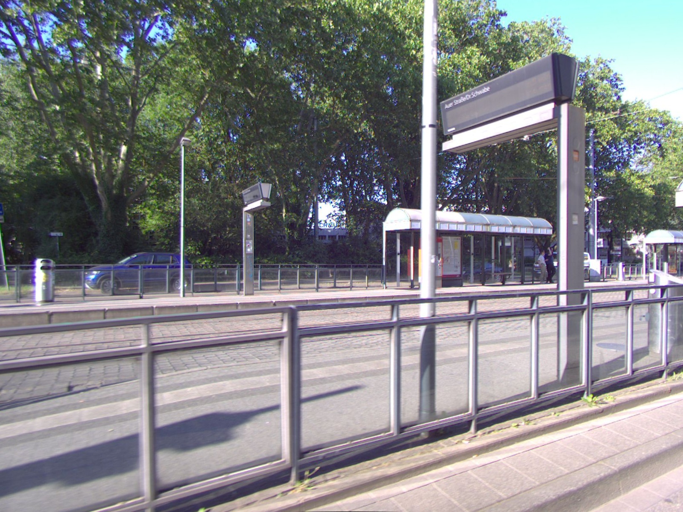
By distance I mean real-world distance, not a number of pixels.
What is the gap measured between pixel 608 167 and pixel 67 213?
50.4 meters

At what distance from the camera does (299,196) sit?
24465 mm

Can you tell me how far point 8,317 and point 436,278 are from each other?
13.8m

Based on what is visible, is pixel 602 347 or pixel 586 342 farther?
pixel 602 347

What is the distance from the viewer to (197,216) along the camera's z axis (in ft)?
80.9

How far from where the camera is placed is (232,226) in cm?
2558

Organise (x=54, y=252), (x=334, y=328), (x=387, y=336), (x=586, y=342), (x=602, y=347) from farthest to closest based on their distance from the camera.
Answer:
(x=54, y=252) → (x=334, y=328) → (x=387, y=336) → (x=602, y=347) → (x=586, y=342)

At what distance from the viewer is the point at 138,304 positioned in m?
10.2

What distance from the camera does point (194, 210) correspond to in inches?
966

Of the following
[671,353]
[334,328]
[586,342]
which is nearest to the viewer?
[586,342]

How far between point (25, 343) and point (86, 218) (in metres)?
18.1

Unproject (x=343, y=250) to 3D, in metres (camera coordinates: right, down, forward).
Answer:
(0.17, -0.38, 31.12)

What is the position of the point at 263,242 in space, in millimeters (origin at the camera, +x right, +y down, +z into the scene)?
(-5416, -911, 29461)

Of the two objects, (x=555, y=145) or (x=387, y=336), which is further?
(x=387, y=336)

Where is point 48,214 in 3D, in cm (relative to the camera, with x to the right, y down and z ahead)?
(-1517, -207, 2218)

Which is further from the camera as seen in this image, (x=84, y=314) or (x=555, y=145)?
(x=84, y=314)

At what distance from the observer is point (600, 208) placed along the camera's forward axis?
50.2 metres

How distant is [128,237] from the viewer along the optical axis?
953 inches

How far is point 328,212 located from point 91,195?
3258 centimetres

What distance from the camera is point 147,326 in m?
8.89

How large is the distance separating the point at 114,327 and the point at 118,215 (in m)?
16.5

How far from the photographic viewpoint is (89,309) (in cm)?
944

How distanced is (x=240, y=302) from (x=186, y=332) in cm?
281
